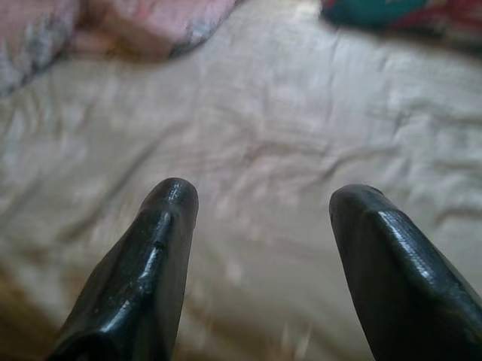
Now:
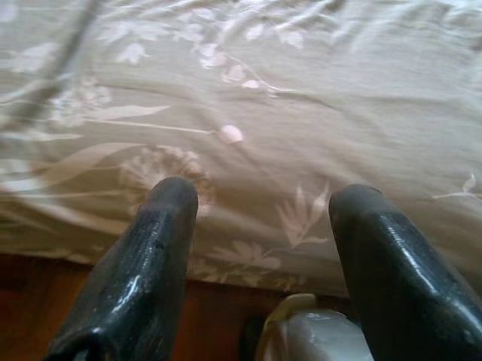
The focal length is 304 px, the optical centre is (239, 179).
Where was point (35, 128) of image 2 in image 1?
[77, 242]
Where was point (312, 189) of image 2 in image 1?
[298, 329]
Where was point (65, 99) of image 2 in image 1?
[107, 222]
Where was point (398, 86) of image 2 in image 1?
hidden
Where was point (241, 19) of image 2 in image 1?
[254, 177]
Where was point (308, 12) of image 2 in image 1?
[306, 178]
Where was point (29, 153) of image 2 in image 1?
[66, 262]
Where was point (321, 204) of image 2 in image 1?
[304, 345]
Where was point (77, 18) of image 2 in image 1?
[131, 160]
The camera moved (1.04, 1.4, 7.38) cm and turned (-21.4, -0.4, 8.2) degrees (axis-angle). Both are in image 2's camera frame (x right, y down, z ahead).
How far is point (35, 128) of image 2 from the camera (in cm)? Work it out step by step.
In image 1: (77, 242)
Lens distortion: small
Without the rotation = (77, 242) rotated by (21.4, 0.4, -8.2) degrees = (85, 149)
Parallax in x = 85 − 35 = 50 px
Pixels from centre = 85 − 239 = -154 px
Depth = (focal length × move right − pixels from centre × move ahead) ÷ parallax = (304 × 1.04 − (-154) × 7.38) ÷ 50 = (316.16 − (-1136.52)) ÷ 50 = 1452.68 ÷ 50 = 29.1 cm
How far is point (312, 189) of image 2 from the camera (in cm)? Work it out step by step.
In image 1: (298, 329)
Lens distortion: small
Without the rotation = (298, 329) rotated by (21.4, 0.4, -8.2) degrees = (306, 197)
Parallax in y = 197 − 189 = 8 px, too small to triangulate
Depth ≈ 27.6 cm
